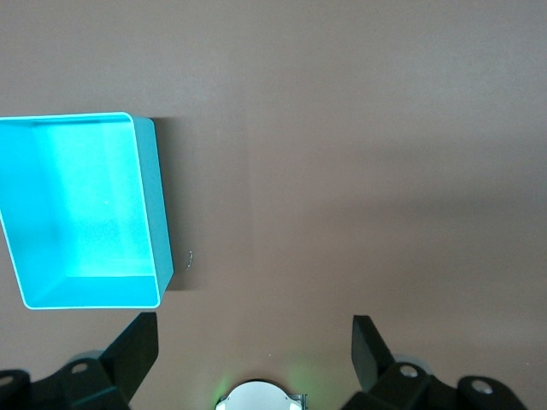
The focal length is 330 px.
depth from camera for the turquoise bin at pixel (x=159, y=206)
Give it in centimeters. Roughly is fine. 59 cm.
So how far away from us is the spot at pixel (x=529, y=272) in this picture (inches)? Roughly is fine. 25 in.
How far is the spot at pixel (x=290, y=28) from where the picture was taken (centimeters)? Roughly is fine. 53 cm.
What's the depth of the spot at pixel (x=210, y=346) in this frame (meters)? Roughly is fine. 0.70 m.
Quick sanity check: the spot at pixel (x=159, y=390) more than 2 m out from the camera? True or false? False.
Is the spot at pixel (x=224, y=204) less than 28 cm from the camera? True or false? False.
